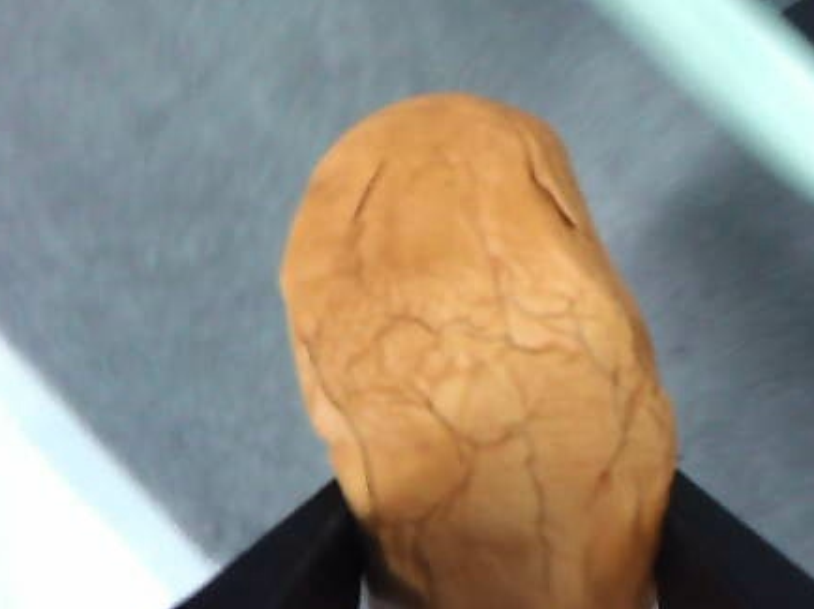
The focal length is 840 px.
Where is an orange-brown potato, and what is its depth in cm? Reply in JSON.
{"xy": [481, 411], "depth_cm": 10.0}
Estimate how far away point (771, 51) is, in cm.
21.1
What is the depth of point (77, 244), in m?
0.283
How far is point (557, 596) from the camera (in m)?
0.100
